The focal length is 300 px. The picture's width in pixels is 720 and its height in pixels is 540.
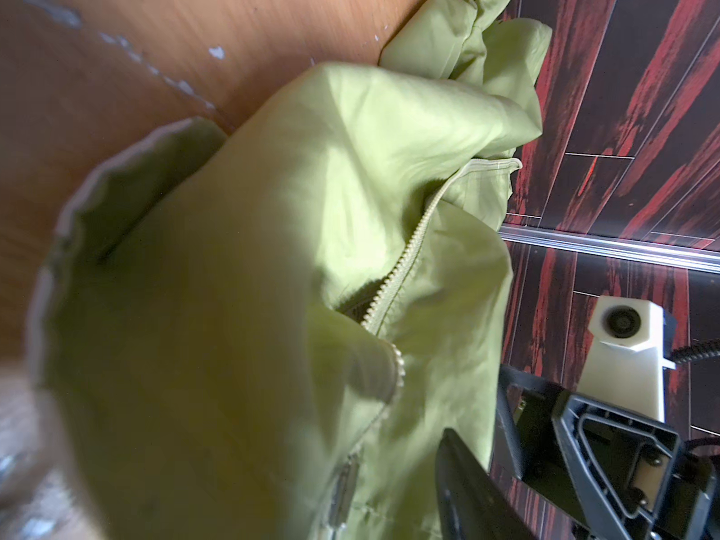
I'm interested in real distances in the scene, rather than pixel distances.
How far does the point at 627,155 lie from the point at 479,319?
623 mm

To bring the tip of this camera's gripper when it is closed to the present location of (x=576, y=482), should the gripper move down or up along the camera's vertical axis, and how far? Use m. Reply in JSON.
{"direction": "down", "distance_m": 0.048}

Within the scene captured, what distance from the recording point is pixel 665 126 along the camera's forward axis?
0.493 m

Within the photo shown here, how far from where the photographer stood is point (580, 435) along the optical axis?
0.476 ft

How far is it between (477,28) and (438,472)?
0.864 ft

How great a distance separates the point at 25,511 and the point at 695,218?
3.151ft

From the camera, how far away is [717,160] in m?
0.508

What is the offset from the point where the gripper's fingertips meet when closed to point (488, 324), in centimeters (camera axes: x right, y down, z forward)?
(7.1, -2.5, 7.1)

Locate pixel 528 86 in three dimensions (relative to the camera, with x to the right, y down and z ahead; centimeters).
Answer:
(14.0, -14.2, 25.4)

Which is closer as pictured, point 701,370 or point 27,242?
point 27,242

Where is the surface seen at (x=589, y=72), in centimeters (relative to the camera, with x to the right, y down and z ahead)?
(35.2, -28.3, 46.8)

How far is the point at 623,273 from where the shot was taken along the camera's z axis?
2.476ft

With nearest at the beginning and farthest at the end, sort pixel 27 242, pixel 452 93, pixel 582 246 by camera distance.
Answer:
pixel 27 242 < pixel 452 93 < pixel 582 246

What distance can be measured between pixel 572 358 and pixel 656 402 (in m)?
0.620

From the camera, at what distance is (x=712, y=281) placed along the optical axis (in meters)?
0.694

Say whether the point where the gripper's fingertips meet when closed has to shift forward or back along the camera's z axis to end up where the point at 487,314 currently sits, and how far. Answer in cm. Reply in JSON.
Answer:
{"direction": "forward", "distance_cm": 7.4}

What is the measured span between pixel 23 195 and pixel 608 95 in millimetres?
675

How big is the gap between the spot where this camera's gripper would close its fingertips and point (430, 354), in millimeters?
70

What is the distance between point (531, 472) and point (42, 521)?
9.31 inches

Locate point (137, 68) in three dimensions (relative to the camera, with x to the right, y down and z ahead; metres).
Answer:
(-0.052, -0.044, 0.072)

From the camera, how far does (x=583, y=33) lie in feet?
1.414

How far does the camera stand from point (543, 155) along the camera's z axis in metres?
0.626

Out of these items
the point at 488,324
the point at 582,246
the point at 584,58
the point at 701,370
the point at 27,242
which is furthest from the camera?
the point at 582,246

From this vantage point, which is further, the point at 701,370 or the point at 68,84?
the point at 701,370

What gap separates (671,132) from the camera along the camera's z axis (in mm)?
497

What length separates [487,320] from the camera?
0.165 meters
